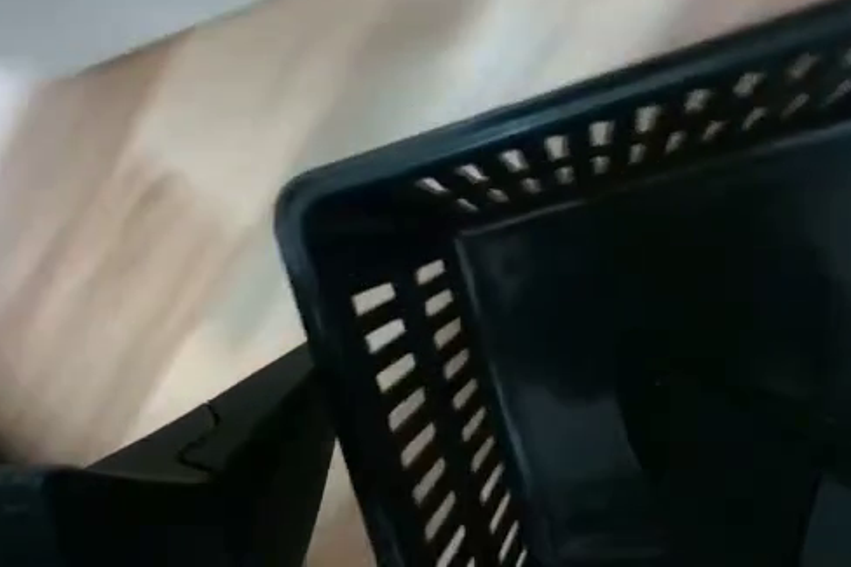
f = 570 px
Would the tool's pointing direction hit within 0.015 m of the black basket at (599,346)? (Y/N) N
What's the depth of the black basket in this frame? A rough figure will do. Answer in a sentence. The camera's distance to the black basket comes out to 0.13 m.
